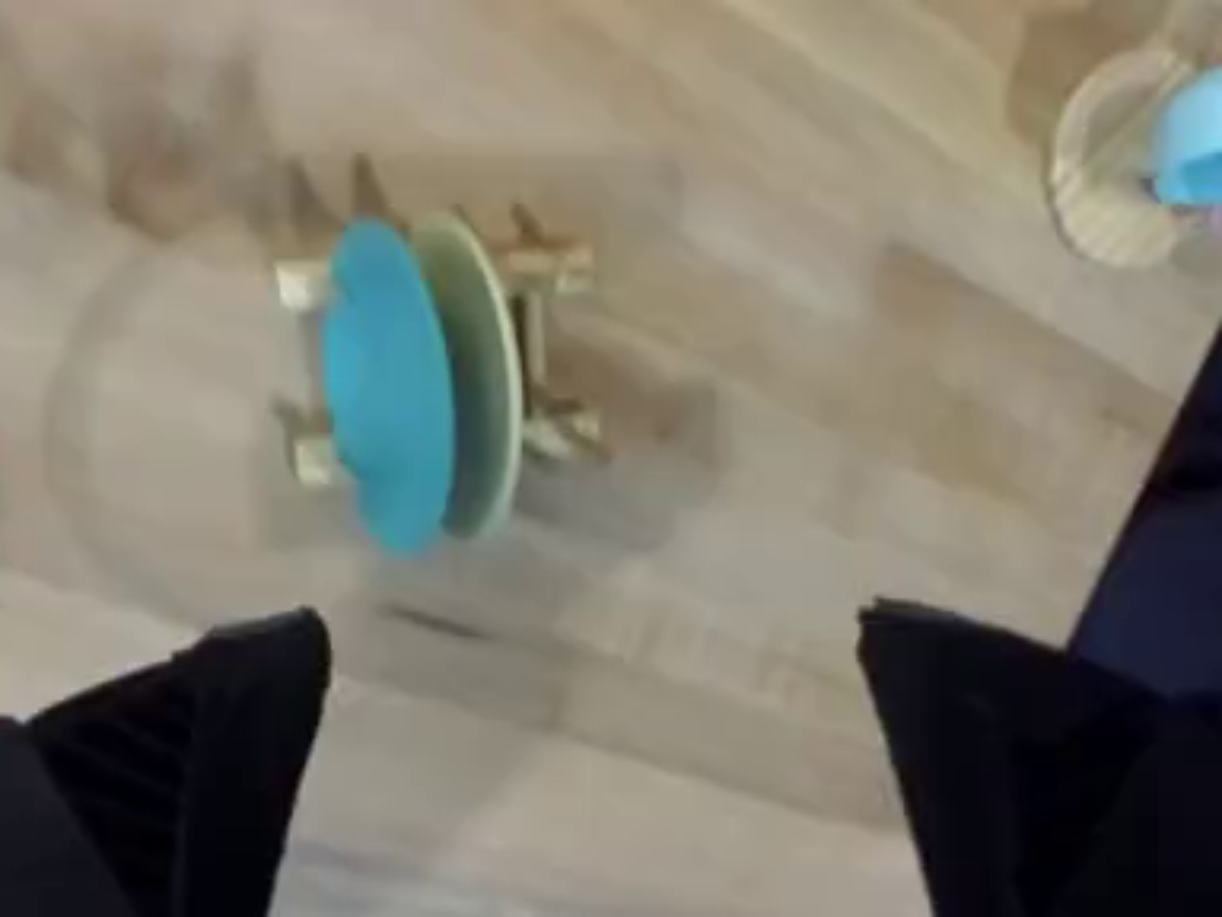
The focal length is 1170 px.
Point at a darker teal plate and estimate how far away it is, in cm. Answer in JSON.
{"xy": [386, 383], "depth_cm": 40.7}
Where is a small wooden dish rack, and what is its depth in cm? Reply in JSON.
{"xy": [558, 262], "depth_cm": 46.7}
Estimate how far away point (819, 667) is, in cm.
58.2
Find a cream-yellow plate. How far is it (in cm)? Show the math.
Position in the image: (485, 370)
Endpoints: (458, 218), (493, 528)
Span in the image = √((493 - 458)² + (528 - 218)²) = 312 px
Physical span ≈ 10.2 cm
Depth = focal length · physical span / span in the image = 1170 · 10.2 / 312 = 38.2 cm
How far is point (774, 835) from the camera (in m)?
0.599
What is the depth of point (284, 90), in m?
0.431
